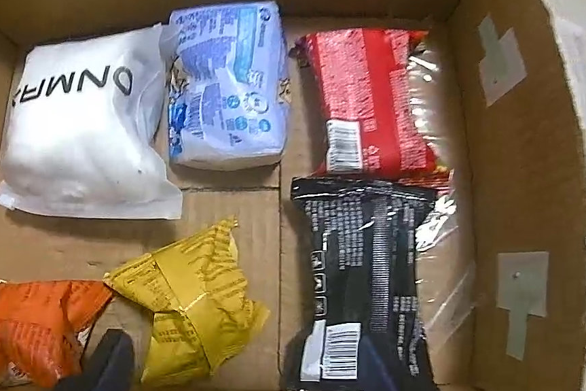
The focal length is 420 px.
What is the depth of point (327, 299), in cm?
20.4
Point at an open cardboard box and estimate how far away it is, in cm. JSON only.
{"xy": [511, 147], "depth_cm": 18.0}
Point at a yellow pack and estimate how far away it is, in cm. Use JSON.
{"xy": [193, 304], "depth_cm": 18.9}
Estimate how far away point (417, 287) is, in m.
0.225
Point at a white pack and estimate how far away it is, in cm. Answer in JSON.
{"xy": [85, 134], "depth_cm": 19.2}
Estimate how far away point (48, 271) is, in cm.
25.0
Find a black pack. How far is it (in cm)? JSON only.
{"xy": [355, 270], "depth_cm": 20.4}
